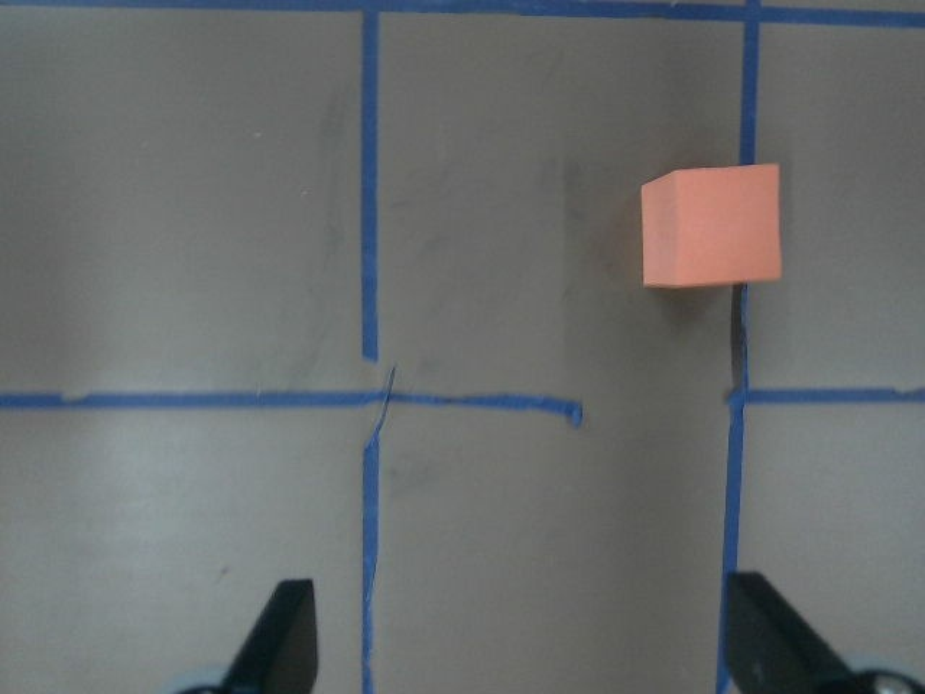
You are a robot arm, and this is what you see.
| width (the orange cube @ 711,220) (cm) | 7.6 |
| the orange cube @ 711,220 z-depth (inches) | 14.3 |
